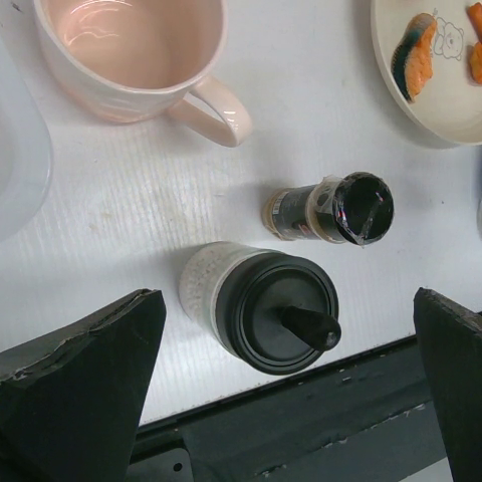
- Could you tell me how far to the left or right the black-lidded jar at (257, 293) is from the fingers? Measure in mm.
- Something like 15 mm left.
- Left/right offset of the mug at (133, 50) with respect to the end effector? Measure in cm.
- My estimate is 10.1 cm left.
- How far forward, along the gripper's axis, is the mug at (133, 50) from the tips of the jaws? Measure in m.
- About 0.191 m along the axis.
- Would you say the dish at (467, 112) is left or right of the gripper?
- Going by the photo, right.
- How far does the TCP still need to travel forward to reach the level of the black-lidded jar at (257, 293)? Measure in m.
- 0.036 m more.
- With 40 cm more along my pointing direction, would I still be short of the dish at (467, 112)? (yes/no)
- No.
